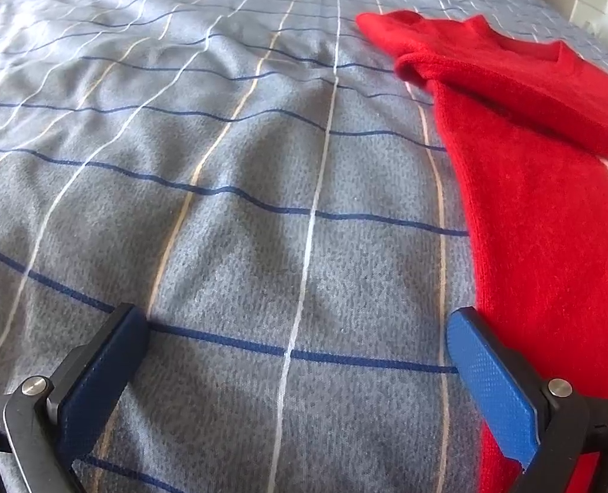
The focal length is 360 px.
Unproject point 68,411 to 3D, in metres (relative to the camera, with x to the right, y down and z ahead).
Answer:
(-0.050, 0.038, 0.061)

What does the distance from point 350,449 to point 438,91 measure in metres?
0.168

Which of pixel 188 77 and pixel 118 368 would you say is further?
pixel 188 77

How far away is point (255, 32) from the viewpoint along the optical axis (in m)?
0.240

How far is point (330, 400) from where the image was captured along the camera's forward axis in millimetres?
96

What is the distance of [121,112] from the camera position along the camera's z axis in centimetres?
15.9

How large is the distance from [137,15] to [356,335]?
33.8 cm

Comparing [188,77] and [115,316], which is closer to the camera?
[115,316]

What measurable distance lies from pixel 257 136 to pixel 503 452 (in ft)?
0.474

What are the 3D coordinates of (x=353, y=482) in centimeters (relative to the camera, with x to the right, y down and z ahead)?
(1.4, 6.6, 8.5)

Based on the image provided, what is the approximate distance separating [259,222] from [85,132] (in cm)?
10.2

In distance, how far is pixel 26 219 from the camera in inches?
4.21

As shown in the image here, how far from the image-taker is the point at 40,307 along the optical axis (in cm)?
9.2

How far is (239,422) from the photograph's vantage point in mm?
89

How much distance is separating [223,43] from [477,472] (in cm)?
27.0

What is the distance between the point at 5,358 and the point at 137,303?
5.1cm

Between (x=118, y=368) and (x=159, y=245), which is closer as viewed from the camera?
(x=118, y=368)

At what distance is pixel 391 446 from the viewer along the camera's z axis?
90mm

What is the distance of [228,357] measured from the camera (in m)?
0.098

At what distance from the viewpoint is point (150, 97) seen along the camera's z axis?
171 millimetres

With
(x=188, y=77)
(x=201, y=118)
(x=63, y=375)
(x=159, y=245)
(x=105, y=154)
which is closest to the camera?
(x=63, y=375)

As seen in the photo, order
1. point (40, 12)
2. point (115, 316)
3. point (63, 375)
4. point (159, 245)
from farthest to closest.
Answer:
point (40, 12) > point (159, 245) > point (115, 316) > point (63, 375)

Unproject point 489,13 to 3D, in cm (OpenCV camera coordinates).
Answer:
(29.6, -35.5, 42.7)
